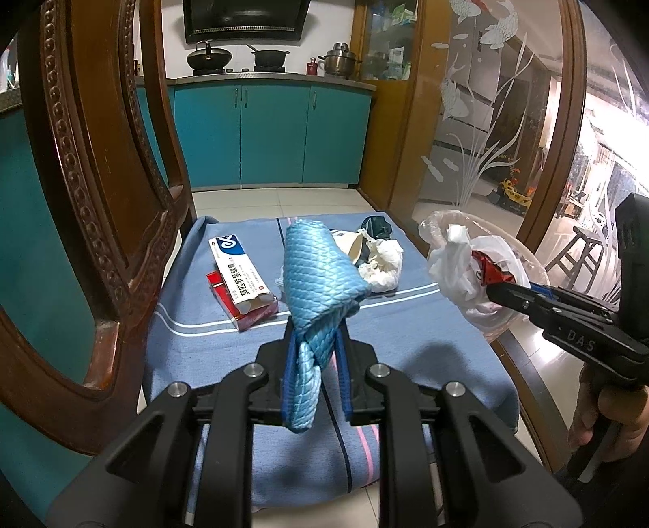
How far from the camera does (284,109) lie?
132.3 centimetres

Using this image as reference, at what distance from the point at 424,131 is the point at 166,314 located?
1.251 metres

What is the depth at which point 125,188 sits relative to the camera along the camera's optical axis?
18.3 centimetres

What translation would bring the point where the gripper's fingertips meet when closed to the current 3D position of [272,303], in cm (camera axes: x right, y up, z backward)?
(-4.7, -1.2, -14.6)

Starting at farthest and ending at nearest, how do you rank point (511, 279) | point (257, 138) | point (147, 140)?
point (257, 138) → point (147, 140) → point (511, 279)

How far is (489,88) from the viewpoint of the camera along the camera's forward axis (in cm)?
56.8

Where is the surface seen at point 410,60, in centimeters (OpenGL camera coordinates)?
(54.2, 113.4, -98.6)

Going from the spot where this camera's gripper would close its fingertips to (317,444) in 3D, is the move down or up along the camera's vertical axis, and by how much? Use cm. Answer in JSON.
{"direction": "down", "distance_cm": 12.5}

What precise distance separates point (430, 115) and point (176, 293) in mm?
1223

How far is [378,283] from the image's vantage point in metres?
0.314

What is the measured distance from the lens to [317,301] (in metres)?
0.105

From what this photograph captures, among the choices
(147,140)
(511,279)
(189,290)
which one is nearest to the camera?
(511,279)

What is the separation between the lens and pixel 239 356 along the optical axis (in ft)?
0.794

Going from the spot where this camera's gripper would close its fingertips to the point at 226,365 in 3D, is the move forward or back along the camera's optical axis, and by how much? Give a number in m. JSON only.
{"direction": "forward", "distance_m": 0.101}

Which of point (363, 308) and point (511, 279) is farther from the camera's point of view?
point (363, 308)

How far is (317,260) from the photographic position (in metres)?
0.118

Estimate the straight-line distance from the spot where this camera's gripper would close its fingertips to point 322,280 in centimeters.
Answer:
3.4

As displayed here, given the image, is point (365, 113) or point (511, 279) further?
point (365, 113)

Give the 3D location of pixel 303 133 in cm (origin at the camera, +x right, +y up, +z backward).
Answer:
(-7.1, 82.1, -144.8)

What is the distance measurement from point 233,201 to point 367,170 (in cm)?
92.7

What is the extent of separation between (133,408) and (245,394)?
141 mm

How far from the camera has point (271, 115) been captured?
1.325 m

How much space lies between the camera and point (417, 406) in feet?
0.194

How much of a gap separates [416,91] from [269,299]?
4.257 feet

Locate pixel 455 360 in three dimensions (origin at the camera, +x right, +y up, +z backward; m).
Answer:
(0.170, -0.118, -0.249)

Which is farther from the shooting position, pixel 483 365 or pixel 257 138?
pixel 257 138

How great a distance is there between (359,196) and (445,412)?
1.744 metres
